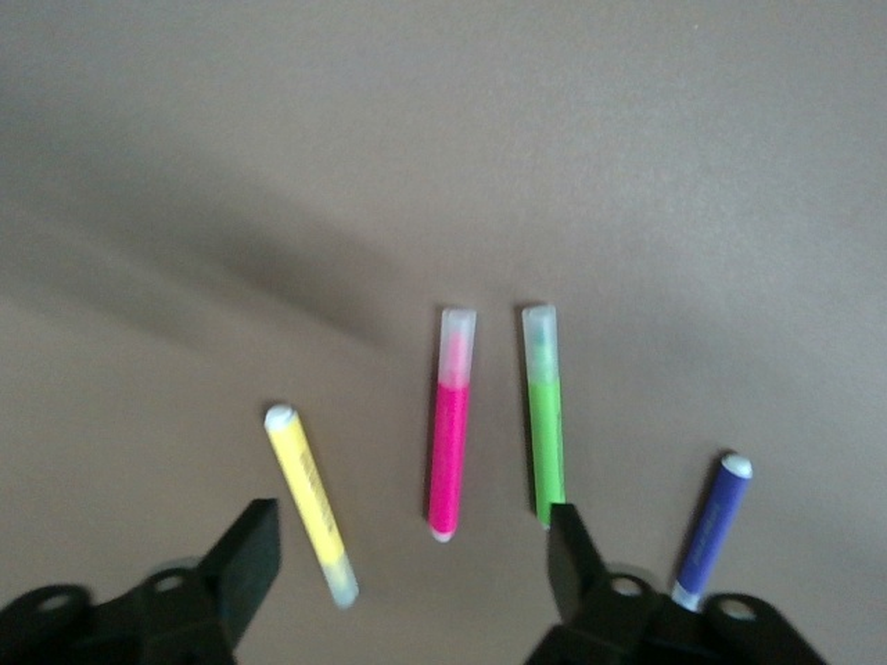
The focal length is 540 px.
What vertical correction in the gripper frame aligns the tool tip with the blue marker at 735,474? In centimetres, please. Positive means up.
-2.2

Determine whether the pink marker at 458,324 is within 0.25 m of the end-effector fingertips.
Yes

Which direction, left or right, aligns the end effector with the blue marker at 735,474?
right

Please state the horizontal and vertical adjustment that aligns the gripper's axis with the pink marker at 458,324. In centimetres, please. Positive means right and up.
1.5, 6.1

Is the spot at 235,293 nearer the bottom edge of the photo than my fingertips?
No

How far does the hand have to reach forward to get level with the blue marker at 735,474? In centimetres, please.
12.3

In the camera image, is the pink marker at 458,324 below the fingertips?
No

